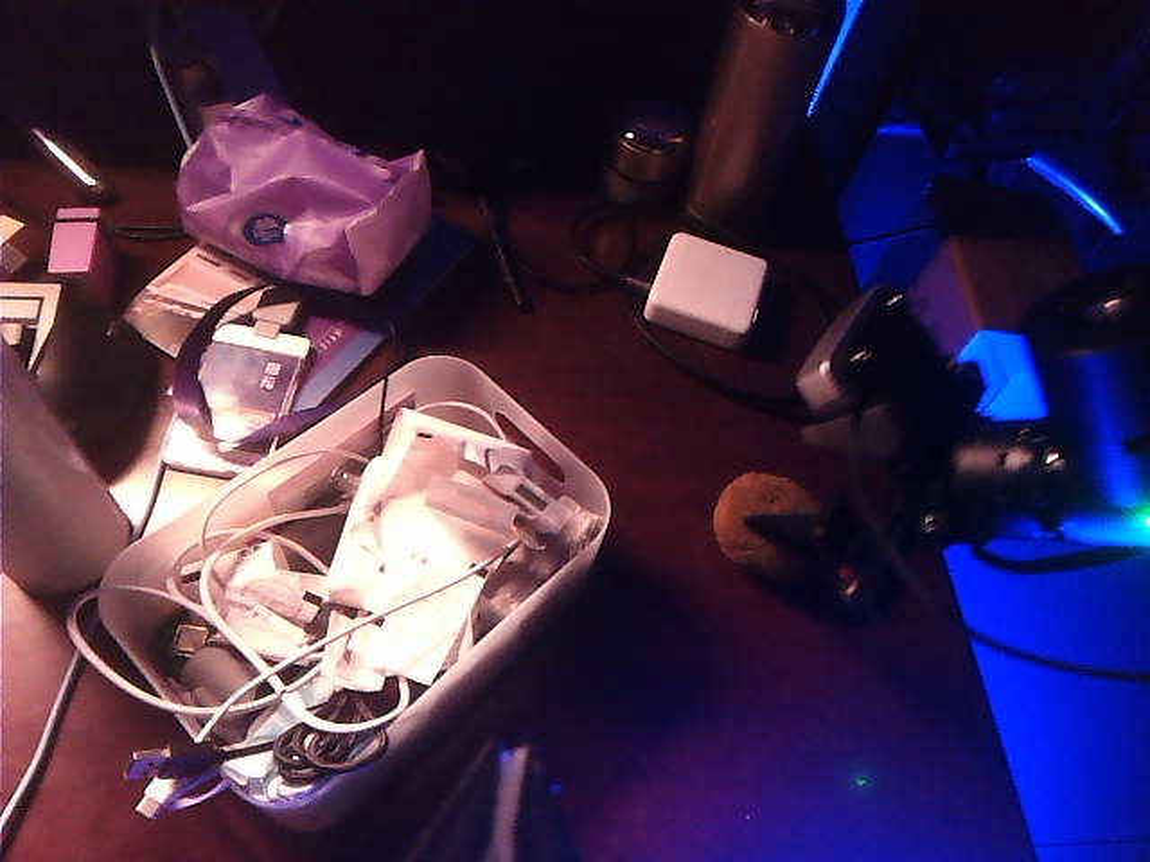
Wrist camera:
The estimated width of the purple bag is 3.8 inches.
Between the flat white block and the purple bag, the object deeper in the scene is the flat white block.
